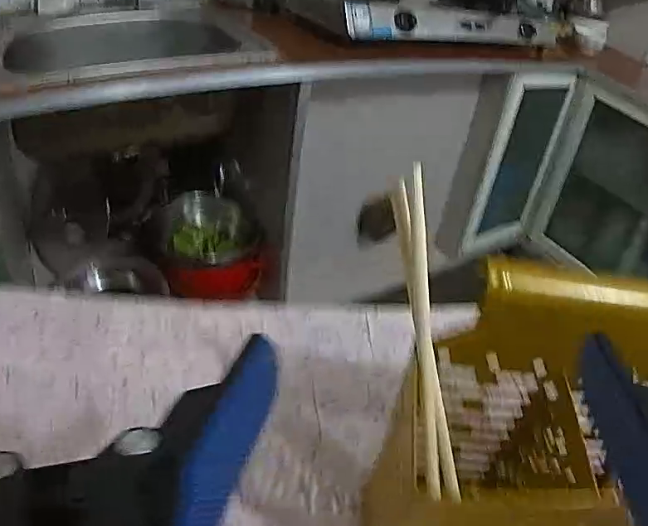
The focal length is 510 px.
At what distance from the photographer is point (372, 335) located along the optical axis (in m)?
0.379

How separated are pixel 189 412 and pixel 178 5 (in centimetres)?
119.3

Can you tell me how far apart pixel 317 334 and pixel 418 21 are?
2.716 feet

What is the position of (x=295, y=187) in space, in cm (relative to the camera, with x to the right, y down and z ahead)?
(-5.6, -14.5, 99.1)

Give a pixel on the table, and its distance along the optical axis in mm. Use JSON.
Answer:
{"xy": [12, 348], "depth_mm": 319}

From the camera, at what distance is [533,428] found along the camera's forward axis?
0.239 meters

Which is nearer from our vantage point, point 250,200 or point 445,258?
point 250,200

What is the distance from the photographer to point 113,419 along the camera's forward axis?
29.4 cm

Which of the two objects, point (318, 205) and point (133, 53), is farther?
point (318, 205)

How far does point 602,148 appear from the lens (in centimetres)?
131.0

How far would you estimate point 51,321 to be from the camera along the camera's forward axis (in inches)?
13.60

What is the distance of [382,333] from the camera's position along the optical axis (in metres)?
0.381

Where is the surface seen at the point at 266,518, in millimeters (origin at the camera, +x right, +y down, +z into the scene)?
(-37, 142, 261)

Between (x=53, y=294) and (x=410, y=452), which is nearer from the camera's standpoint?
(x=410, y=452)

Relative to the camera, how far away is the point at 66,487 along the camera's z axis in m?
0.075

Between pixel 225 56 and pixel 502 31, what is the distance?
707mm

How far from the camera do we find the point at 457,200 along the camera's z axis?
1.404 m

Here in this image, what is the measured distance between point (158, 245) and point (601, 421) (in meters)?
1.105
